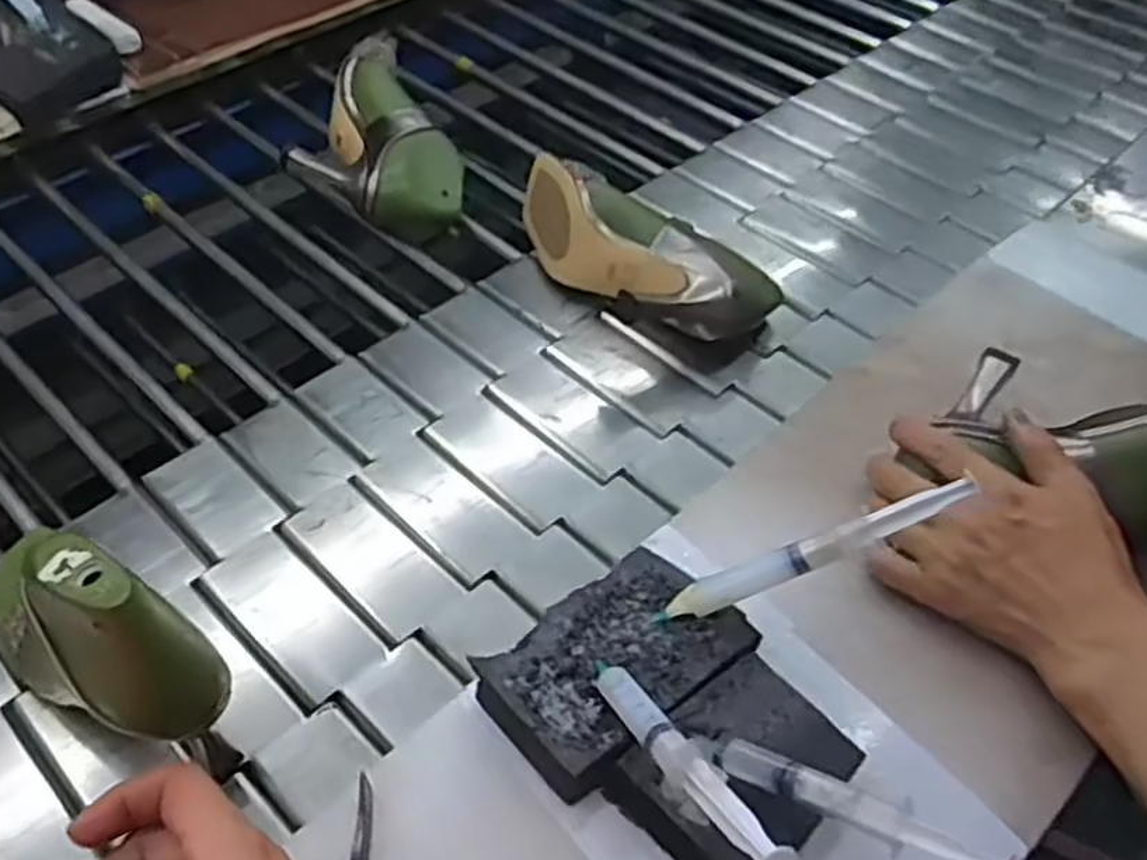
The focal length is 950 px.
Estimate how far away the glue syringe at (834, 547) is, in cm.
47.4
